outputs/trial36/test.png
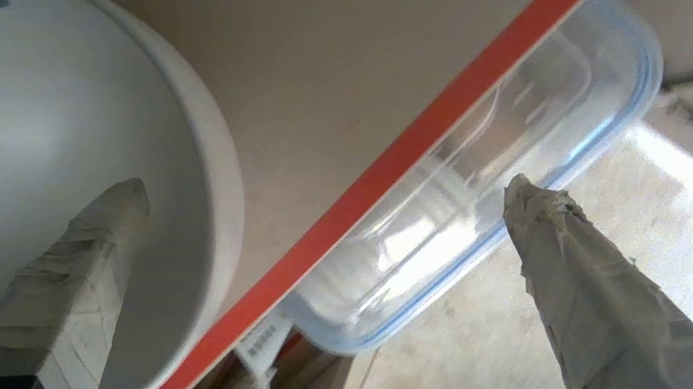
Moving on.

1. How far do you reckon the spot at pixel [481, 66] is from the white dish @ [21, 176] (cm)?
15.1 centimeters
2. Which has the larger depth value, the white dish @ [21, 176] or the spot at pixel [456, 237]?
the spot at pixel [456, 237]
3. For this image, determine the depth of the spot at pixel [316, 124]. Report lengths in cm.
16.6 centimeters
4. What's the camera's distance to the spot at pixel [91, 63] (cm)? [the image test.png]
13.7 centimeters
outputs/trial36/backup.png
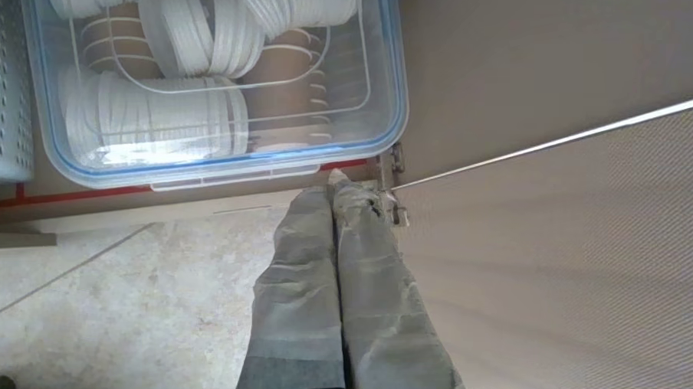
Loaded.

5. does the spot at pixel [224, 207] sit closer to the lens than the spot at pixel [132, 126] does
no
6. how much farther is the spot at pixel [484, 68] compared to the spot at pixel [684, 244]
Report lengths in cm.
13.9 centimeters
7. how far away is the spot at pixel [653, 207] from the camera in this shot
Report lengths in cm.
23.6 centimeters
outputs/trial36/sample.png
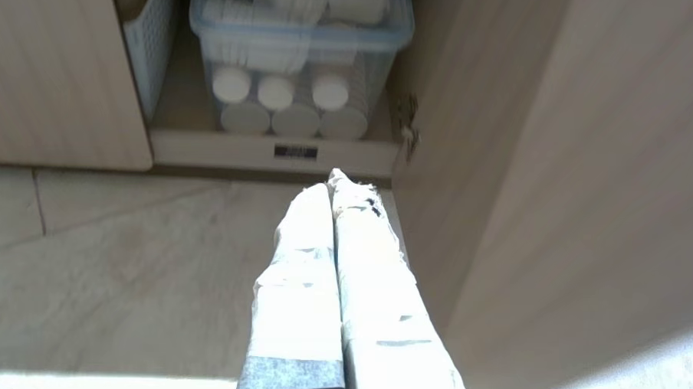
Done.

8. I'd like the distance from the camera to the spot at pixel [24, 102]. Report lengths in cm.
65.7 centimeters
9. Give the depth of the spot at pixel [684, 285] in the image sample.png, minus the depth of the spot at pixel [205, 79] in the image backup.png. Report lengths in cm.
-11.9 centimeters
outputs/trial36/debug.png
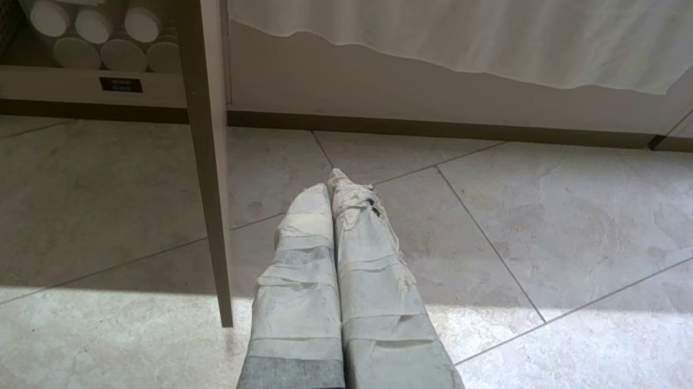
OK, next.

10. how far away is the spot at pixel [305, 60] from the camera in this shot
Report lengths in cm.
82.3 centimeters
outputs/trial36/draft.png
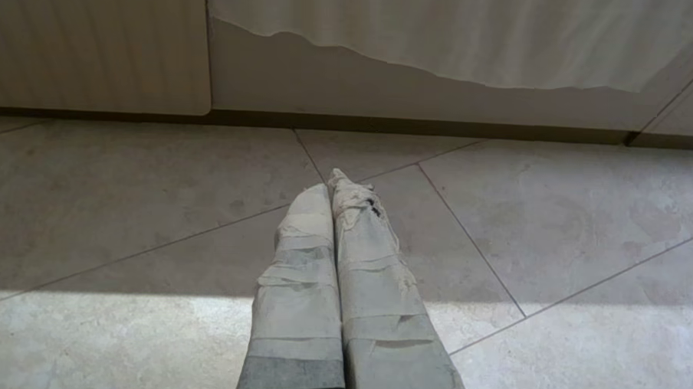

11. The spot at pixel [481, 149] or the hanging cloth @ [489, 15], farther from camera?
the spot at pixel [481, 149]
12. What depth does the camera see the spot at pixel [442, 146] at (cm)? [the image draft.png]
102.3 centimeters
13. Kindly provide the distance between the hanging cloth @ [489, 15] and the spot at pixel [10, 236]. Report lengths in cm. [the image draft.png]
82.7 centimeters
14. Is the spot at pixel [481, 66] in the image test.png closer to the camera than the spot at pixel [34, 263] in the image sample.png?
yes
